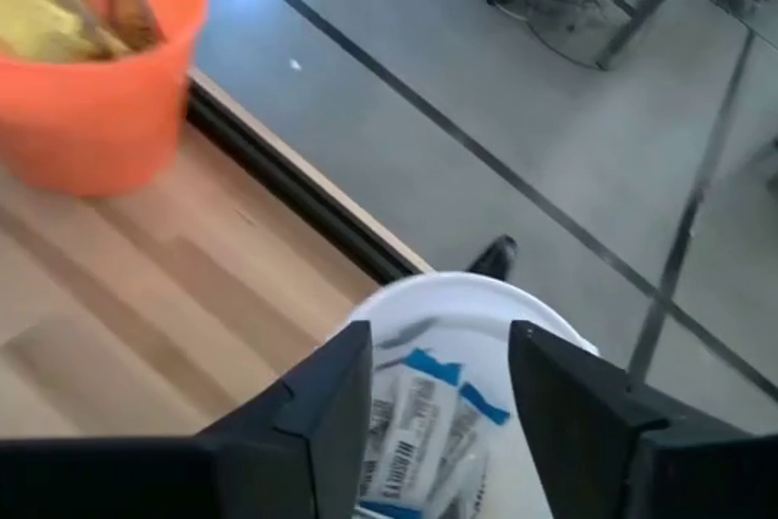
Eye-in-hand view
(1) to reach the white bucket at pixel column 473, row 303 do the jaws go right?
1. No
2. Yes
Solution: 2.
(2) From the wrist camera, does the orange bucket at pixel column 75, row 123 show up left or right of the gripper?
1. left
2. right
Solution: 1.
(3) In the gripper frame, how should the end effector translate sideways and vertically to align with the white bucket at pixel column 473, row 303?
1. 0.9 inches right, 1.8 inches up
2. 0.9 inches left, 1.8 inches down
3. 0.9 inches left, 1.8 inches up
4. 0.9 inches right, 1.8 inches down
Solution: 4.
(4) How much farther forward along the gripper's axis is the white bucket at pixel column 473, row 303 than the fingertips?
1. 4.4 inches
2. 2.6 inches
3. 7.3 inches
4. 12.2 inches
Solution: 1.
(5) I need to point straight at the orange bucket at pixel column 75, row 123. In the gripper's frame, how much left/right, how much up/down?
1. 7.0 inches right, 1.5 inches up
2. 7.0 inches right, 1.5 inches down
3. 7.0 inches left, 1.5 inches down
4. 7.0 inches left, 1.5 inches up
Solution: 4.
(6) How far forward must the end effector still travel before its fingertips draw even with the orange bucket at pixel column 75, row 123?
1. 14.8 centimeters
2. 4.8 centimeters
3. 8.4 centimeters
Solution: 1.
